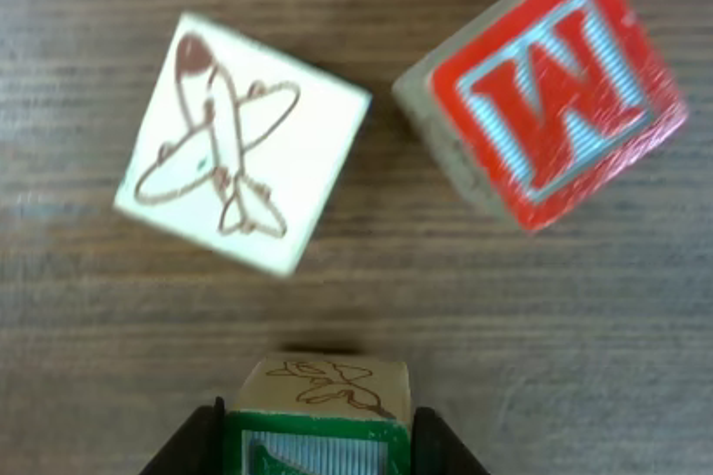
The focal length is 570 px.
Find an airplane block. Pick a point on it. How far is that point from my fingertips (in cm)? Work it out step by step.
Where the fingertips would meet: pixel (317, 435), depth ≈ 9.5 cm
Airplane block: pixel (240, 145), depth ≈ 8.2 cm
Forward = object depth - fingertip depth = 8.2 - 9.5 = -1.3 cm
Right of the fingertips ≈ -1.1 cm
Down from the fingertips ≈ -4.7 cm
Straight-line distance = sqrt(forward^2 + right^2 + down^2) = sqrt((-1.3)^2 + (-1.1)^2 + (-4.7)^2) = 5.0 cm
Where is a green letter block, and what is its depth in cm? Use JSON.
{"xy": [320, 441], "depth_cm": 8.6}
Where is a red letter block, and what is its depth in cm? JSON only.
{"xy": [545, 91], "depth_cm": 8.2}
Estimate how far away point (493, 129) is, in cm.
8.3
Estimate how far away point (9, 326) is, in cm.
11.8
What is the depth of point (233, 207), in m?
0.08
